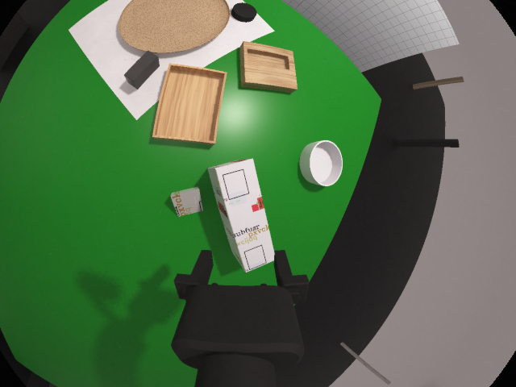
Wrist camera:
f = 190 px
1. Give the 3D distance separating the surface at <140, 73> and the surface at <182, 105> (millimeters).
95 mm
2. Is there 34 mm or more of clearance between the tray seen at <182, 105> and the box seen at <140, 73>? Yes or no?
No
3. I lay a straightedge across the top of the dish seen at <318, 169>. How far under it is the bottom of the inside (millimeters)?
30 mm
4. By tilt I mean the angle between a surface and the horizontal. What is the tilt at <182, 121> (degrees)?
0°
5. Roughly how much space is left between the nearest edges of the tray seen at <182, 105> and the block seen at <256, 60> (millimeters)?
33 mm
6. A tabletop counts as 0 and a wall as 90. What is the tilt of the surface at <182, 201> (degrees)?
40°
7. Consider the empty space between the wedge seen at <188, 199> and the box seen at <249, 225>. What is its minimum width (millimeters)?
25 mm
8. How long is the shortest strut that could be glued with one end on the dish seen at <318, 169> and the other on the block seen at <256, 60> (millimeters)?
117 mm
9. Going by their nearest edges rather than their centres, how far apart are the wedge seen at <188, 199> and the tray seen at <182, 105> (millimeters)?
75 mm
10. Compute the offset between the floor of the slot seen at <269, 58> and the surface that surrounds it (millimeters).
14 mm
